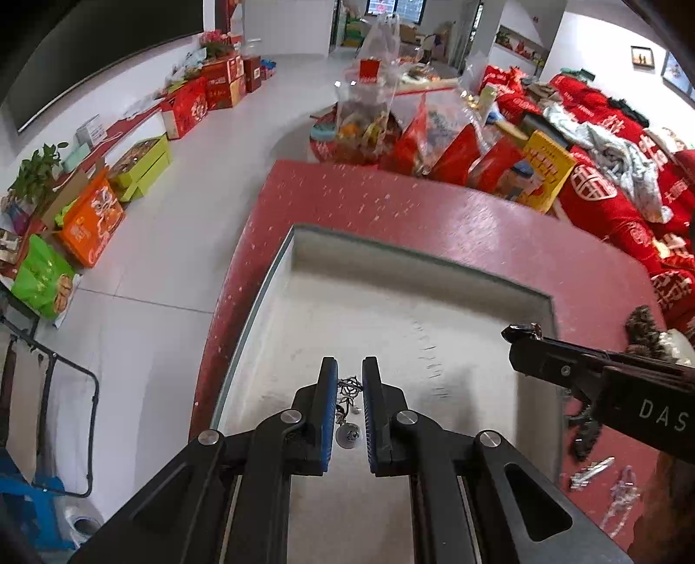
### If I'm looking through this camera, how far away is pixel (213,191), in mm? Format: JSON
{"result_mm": 1037}

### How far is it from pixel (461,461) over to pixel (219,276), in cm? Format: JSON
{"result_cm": 90.5}

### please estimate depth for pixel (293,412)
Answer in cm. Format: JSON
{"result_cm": 7.9}

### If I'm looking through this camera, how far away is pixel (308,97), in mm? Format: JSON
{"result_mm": 1739}

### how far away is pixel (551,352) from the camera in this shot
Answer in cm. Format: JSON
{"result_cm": 10.0}

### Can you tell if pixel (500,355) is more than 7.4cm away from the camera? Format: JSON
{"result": true}

